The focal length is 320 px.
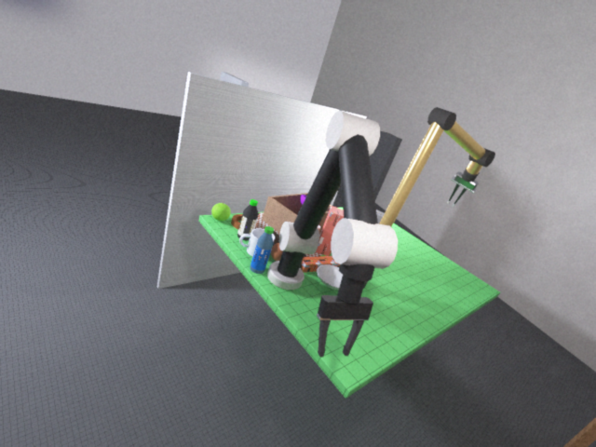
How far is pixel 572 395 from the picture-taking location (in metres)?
2.07

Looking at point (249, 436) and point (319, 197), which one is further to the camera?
point (249, 436)

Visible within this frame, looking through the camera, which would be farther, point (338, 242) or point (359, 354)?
point (359, 354)

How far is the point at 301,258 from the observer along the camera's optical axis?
3.565ft

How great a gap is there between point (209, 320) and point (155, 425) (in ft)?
1.86

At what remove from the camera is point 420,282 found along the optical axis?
1.44m

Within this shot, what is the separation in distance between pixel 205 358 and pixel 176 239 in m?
0.62

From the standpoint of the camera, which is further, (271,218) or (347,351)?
(271,218)

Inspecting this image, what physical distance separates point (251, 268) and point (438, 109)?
0.80 metres

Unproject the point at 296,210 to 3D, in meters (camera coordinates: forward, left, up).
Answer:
(1.661, 0.007, 0.064)

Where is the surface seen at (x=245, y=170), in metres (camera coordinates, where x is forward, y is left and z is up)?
(1.749, 0.284, 0.284)

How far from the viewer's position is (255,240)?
119.2cm

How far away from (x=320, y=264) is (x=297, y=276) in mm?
151

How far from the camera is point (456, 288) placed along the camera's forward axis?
1.50 meters

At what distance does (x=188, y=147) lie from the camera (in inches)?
58.42

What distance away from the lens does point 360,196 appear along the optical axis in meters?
0.71

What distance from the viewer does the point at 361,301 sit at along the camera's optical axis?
736mm
